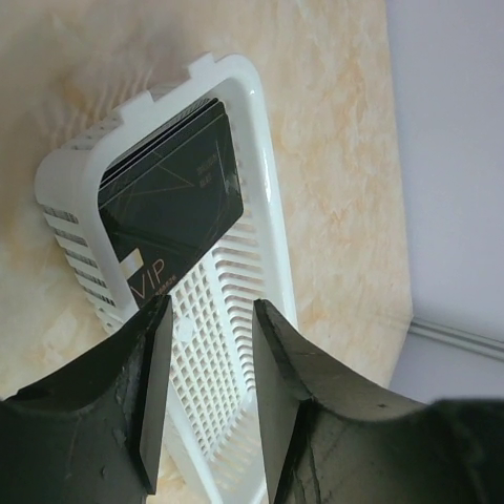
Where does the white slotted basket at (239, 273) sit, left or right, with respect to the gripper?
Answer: For the white slotted basket at (239, 273), it's right.
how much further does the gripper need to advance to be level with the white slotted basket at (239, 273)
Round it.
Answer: Approx. 8 centimetres.
